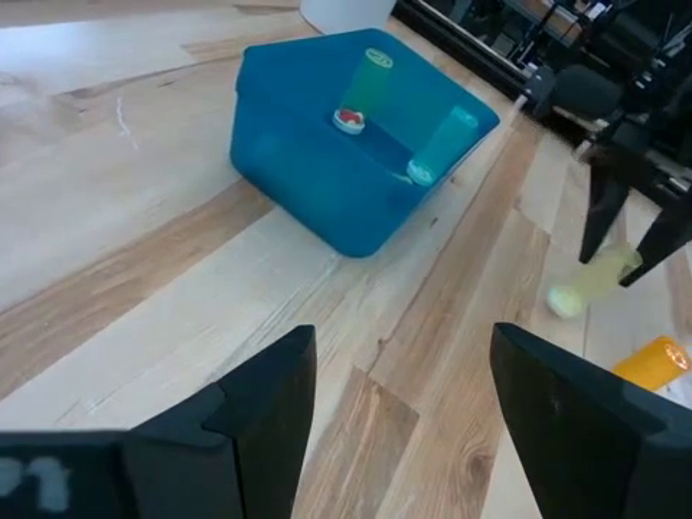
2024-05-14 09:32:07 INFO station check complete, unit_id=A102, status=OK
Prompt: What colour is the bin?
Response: The bin is blue.

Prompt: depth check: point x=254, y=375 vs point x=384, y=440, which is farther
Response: Point x=384, y=440.

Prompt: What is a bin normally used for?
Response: It is used for holding or storing things.

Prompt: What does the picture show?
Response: A robot's wrist view of a wooden surface with a bin holding small cylindrical containers, while another black gripper holds a similar container at the right.

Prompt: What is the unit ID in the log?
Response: A102

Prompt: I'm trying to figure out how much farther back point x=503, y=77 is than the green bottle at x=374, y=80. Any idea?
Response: 12.0 in.

